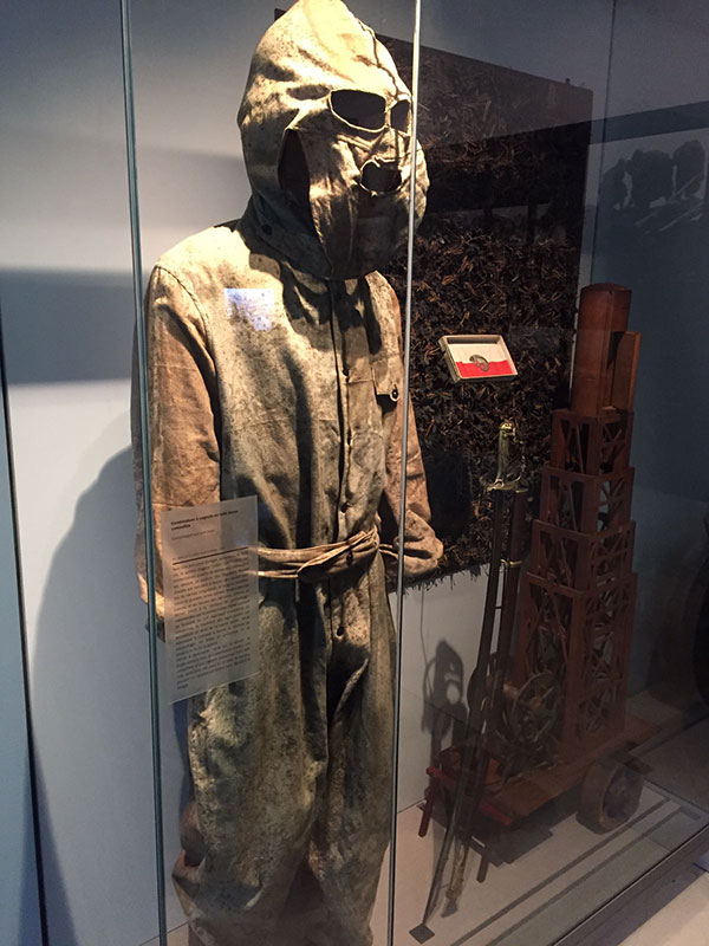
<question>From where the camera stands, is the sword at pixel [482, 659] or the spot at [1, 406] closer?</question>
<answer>The spot at [1, 406]</answer>
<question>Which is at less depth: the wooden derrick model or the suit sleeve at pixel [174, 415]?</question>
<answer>The suit sleeve</answer>
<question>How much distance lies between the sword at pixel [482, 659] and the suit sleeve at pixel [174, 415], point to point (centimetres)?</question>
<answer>107 centimeters</answer>
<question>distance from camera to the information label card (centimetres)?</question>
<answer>173 centimeters</answer>
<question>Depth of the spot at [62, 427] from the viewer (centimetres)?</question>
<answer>201 centimeters</answer>
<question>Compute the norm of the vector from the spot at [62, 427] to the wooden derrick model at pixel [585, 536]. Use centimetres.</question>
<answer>114 centimeters</answer>
